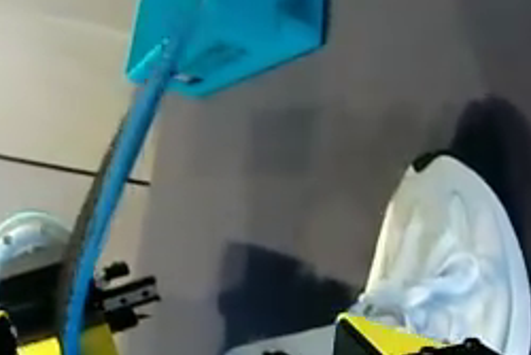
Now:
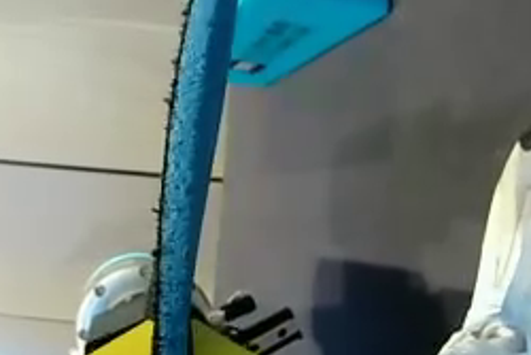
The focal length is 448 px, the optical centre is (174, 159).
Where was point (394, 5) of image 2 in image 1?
[325, 39]
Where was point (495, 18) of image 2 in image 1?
[411, 60]
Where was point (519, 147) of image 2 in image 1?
[412, 169]
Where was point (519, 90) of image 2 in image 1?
[422, 123]
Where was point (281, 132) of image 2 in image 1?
[209, 141]
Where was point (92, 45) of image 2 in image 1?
[35, 39]
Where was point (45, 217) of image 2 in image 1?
out of view
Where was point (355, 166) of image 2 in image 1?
[275, 177]
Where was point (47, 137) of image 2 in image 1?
out of view
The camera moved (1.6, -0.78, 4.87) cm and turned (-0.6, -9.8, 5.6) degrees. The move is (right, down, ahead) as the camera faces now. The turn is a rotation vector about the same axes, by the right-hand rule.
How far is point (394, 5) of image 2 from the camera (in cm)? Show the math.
Match in image 1: (325, 39)
Lens distortion: too large to triangulate
Depth by eye ≈ 37.6 cm
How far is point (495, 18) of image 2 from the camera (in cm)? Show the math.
Match in image 1: (411, 60)
Lens distortion: too large to triangulate
Depth by eye ≈ 24.6 cm
